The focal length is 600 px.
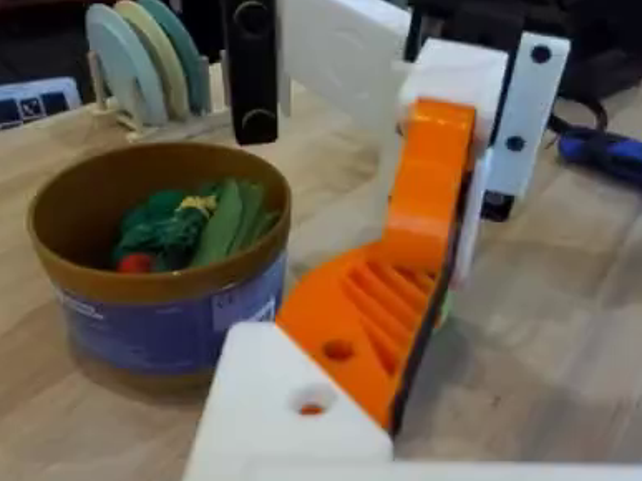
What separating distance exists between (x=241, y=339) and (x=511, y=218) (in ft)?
1.442

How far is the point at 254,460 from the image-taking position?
0.308ft

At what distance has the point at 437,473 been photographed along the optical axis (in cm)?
8.4

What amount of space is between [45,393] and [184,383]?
8.8 centimetres

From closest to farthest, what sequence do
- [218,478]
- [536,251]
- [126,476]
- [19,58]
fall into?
[218,478]
[126,476]
[536,251]
[19,58]

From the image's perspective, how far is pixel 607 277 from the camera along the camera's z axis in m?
0.452

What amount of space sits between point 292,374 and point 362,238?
0.380 meters

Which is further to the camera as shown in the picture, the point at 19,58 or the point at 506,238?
the point at 19,58

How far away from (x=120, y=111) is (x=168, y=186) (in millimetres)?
275

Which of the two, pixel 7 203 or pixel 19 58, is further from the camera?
pixel 19 58

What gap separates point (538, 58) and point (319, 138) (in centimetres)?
42.1

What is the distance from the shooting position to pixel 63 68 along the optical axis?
1.541 metres

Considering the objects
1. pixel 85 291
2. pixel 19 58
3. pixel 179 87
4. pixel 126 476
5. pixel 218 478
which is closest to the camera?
pixel 218 478

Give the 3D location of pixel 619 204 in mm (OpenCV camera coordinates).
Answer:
(281, -34, 542)

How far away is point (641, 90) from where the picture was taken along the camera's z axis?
2.598 ft

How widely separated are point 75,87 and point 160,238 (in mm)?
1353

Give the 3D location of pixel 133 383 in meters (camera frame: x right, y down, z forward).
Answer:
(-0.106, 0.082, 0.358)

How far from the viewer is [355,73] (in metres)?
0.290

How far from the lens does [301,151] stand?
1.985ft

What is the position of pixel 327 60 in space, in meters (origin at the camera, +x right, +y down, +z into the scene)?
(0.004, -0.088, 0.300)

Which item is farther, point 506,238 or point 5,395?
point 506,238

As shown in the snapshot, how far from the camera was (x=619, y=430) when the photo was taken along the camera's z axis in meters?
0.336

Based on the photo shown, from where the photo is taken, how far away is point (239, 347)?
119 millimetres
